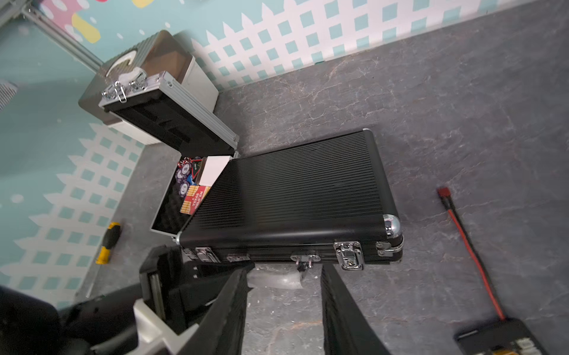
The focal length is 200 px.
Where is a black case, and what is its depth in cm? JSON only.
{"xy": [303, 203], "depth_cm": 23.5}
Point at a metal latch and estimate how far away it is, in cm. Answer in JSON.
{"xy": [348, 249], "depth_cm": 19.2}
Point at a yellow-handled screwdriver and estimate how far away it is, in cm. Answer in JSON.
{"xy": [113, 232], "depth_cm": 57.5}
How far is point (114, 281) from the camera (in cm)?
52.0
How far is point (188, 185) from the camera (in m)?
0.517
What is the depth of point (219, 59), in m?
0.626
